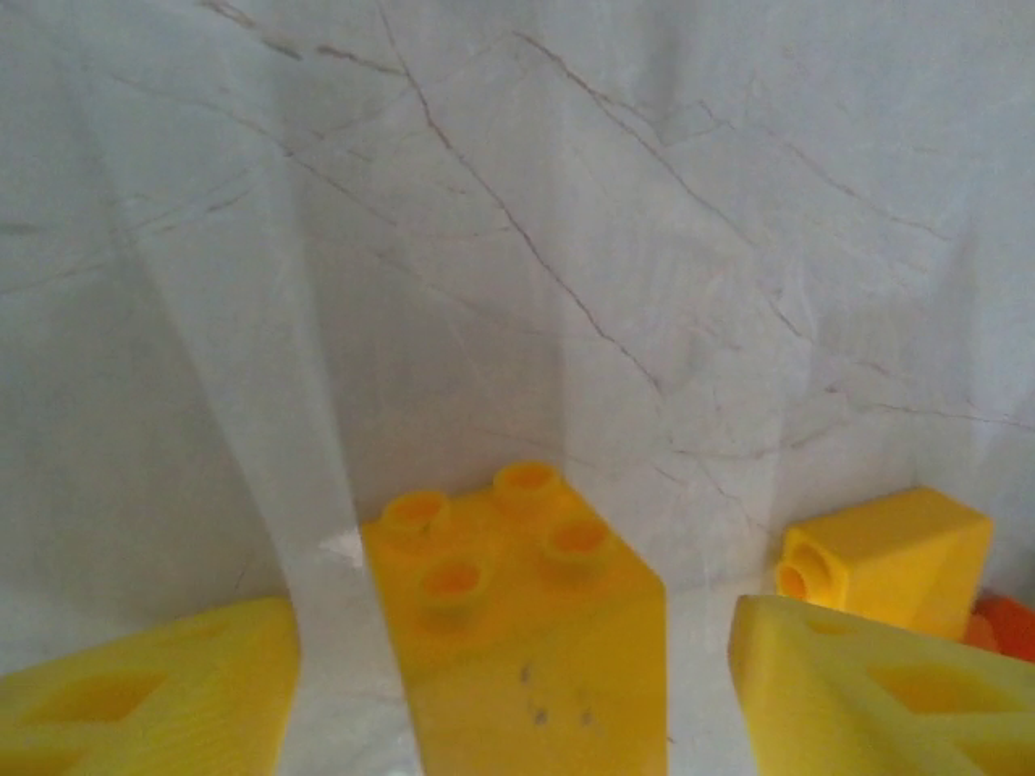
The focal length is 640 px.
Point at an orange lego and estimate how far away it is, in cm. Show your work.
Location: (526, 615)
Edges: (401, 669), (664, 600)
Span in pixels = sqrt((664 - 401)^2 + (669 - 600)^2) = 272 px
Actual span: about 3.1 cm
Depth = focal length * actual span / span in pixels = 640 * 3.1 / 272 = 7.3 cm
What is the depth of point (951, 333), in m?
0.124
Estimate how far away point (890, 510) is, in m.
0.128
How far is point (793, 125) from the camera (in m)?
0.095
